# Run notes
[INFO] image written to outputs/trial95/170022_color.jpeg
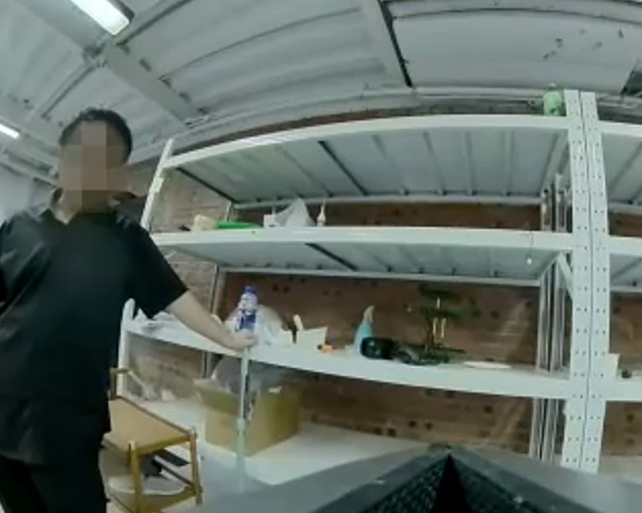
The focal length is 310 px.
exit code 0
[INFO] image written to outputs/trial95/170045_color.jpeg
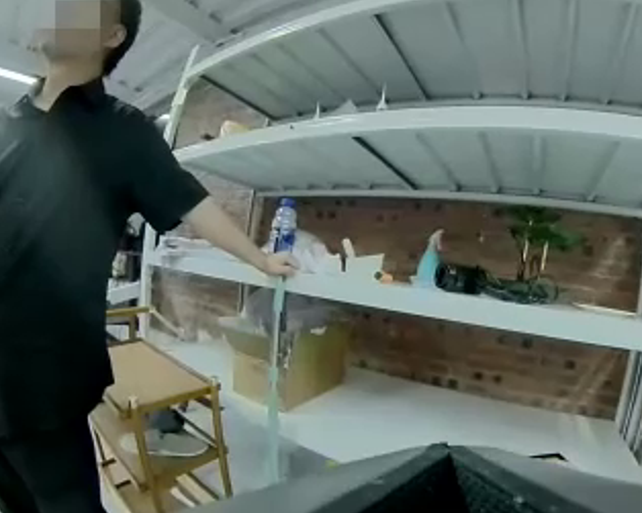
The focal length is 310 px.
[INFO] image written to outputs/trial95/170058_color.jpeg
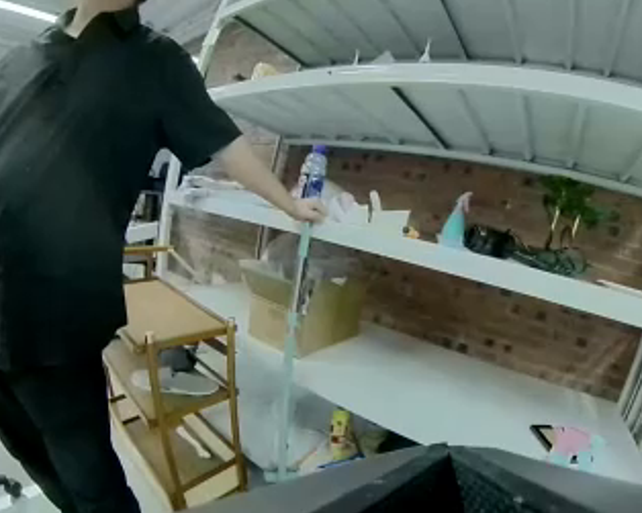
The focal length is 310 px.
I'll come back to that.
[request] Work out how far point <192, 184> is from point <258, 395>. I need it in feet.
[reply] 3.1
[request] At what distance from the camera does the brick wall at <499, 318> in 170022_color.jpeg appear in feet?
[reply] 4.1
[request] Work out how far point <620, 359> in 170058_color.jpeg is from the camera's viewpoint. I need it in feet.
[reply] 2.5
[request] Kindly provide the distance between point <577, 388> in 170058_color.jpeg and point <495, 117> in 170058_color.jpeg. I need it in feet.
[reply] 3.5
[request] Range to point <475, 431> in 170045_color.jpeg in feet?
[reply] 2.5
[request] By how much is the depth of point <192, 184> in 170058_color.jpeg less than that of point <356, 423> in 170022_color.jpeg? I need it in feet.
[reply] 0.9
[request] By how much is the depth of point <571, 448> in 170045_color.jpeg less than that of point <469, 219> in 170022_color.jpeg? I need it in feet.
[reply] 2.8
